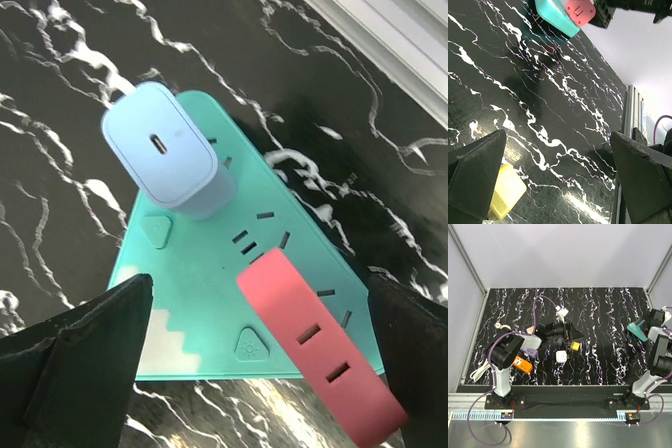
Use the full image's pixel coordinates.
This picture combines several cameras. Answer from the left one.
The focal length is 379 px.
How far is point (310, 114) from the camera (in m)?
0.188
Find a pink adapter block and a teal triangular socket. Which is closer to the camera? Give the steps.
Pink adapter block: pixel (322, 352), depth ≈ 10.1 cm
Teal triangular socket: pixel (251, 347), depth ≈ 16.0 cm
Depths: 10.1 < 16.0
Answer: pink adapter block
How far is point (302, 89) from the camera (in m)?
0.188
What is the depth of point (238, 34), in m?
0.194
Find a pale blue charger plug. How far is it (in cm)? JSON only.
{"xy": [168, 149], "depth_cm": 12.7}
